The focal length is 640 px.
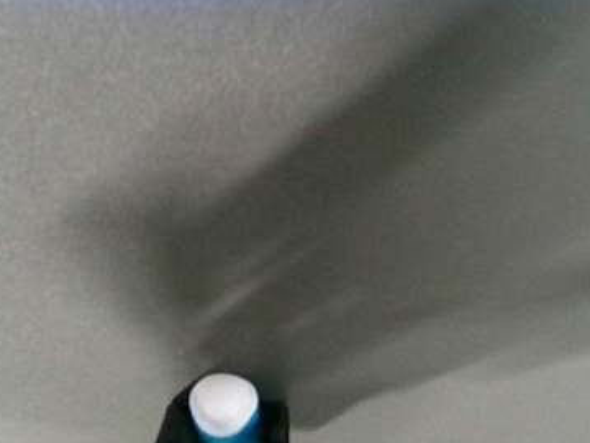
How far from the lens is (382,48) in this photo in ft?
0.283

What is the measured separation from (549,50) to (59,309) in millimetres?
97

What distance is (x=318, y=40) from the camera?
0.278 ft

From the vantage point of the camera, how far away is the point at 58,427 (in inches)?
6.16

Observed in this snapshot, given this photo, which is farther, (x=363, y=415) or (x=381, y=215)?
(x=363, y=415)

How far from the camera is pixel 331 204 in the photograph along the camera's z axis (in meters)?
0.106

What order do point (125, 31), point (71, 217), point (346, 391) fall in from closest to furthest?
point (125, 31), point (71, 217), point (346, 391)

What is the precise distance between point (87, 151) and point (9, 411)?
8.7 centimetres

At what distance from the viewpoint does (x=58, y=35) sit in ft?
0.272

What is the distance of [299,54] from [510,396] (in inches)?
3.98

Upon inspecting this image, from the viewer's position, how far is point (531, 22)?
0.277 feet

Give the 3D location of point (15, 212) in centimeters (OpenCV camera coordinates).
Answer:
(-4.8, -0.2, 10.5)

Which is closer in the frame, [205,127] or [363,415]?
[205,127]

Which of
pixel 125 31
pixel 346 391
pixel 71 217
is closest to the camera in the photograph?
pixel 125 31

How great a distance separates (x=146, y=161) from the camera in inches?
3.87

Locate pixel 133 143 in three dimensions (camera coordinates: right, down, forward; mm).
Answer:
(-25, -12, 96)

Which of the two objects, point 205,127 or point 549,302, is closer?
point 205,127

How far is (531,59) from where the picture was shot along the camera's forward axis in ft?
0.289

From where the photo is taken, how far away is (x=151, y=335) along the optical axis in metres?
0.130

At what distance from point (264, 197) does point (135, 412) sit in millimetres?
77

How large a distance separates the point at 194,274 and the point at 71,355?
0.129ft

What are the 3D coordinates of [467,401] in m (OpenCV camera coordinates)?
(0.040, 0.042, 0.150)
